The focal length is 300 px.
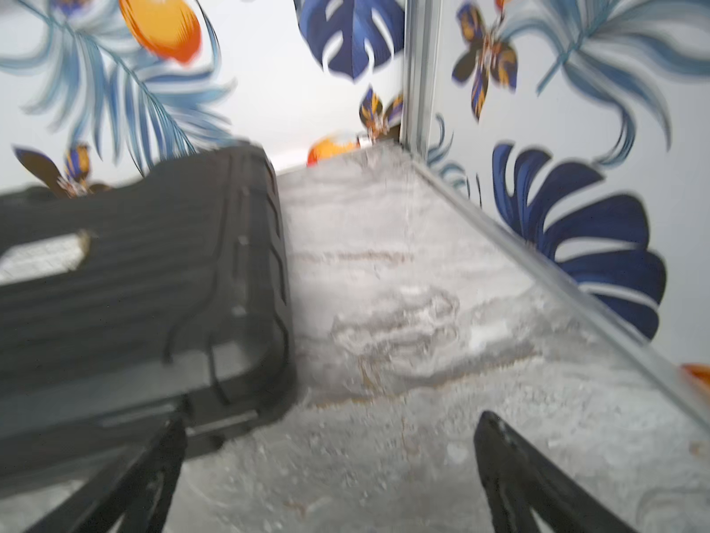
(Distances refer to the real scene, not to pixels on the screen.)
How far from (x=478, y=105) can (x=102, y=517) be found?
43.1cm

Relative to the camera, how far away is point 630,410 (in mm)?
190

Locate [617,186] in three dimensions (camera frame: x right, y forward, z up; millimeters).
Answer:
(207, 254, 59)

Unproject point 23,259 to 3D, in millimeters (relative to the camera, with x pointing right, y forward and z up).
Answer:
(-245, 199, 5)

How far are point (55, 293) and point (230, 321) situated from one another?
0.128 metres

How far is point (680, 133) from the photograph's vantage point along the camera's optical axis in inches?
8.31

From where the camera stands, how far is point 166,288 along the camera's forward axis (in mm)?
173

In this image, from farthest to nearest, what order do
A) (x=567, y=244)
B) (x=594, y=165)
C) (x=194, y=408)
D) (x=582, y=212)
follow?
1. (x=567, y=244)
2. (x=582, y=212)
3. (x=594, y=165)
4. (x=194, y=408)

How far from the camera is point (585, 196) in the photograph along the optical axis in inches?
10.97

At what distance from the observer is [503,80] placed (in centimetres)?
32.6

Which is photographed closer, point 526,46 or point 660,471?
point 660,471

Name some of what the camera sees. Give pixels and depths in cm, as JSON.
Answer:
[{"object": "black case", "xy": [103, 286], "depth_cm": 17.7}]

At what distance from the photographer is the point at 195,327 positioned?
150mm

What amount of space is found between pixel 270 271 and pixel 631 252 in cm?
28.3

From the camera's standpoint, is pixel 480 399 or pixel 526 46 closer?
pixel 480 399

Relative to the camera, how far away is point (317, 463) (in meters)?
0.174

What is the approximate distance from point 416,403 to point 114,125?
0.483m

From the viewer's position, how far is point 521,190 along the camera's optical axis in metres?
0.341
